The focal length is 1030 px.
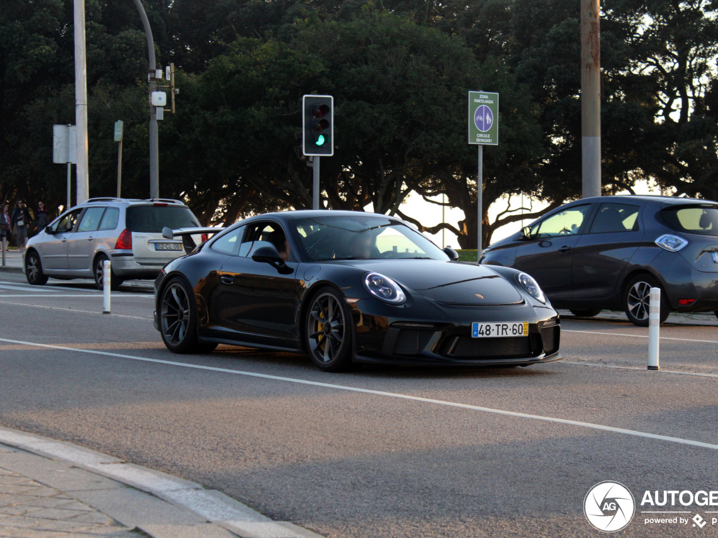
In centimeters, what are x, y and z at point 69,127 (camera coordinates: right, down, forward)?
(-806, -394, 2870)

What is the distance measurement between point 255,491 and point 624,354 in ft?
20.4

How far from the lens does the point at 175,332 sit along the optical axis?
33.5 ft

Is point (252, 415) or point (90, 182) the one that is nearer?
point (252, 415)

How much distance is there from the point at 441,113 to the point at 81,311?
27.1 m

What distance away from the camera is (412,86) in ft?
133

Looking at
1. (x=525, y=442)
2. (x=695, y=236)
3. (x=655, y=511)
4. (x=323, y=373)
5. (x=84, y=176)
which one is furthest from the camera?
(x=84, y=176)

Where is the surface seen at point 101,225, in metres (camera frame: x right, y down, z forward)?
(-5.21, -0.88, 20.89)

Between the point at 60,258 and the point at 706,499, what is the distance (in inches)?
753

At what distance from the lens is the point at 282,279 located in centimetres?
904

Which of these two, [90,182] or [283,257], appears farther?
[90,182]

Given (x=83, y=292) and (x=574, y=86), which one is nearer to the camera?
(x=83, y=292)

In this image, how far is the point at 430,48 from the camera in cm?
4168

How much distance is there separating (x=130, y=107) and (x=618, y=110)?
21536 millimetres

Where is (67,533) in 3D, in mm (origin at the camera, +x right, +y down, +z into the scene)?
(-1098, 998, 3879)

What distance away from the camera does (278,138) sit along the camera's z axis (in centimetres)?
4009

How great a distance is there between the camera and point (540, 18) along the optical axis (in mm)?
46585

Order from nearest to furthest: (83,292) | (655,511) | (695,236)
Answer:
(655,511) < (695,236) < (83,292)

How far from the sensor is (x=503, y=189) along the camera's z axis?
45522mm

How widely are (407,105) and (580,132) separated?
9.39 meters

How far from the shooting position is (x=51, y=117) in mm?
49288

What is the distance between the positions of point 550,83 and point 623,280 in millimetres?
33126

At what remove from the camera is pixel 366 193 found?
49126mm
